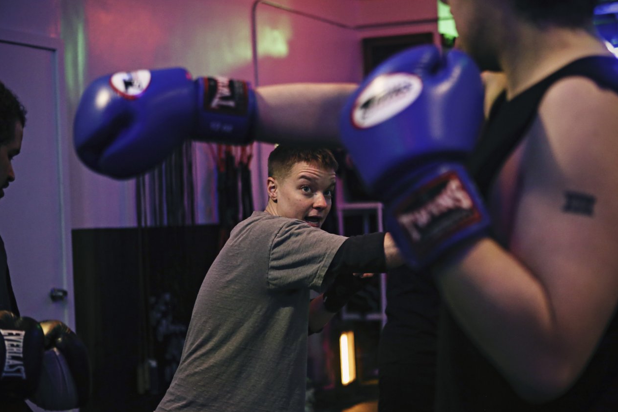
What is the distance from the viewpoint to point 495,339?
820 millimetres

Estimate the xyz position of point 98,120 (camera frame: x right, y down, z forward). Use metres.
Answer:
(-0.34, -0.14, 1.07)

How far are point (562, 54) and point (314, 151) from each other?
1306 mm

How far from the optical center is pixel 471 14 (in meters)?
0.98

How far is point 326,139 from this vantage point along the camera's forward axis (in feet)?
3.67

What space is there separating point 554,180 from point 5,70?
3640mm

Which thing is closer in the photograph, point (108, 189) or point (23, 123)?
point (23, 123)

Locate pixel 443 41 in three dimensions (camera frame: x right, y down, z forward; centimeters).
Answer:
(133, -162, 651)

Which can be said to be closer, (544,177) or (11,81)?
(544,177)

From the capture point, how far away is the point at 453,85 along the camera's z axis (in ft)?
2.87

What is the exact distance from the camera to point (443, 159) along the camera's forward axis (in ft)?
2.77

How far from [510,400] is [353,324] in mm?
5800

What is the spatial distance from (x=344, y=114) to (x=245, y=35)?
493 cm

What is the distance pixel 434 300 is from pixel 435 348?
0.17 metres

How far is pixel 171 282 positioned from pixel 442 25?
12.3 ft

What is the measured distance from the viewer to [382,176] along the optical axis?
0.85 m

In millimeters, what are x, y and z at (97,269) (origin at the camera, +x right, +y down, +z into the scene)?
(-1355, 409, 4230)

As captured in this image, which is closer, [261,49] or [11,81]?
[11,81]

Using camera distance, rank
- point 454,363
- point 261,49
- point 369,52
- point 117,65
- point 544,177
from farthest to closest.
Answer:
1. point 369,52
2. point 261,49
3. point 117,65
4. point 454,363
5. point 544,177

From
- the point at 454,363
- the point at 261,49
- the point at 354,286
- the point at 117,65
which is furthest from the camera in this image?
the point at 261,49

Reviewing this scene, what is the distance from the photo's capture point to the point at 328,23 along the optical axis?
6.66 m

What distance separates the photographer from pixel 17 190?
149 inches

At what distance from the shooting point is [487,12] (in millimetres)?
962
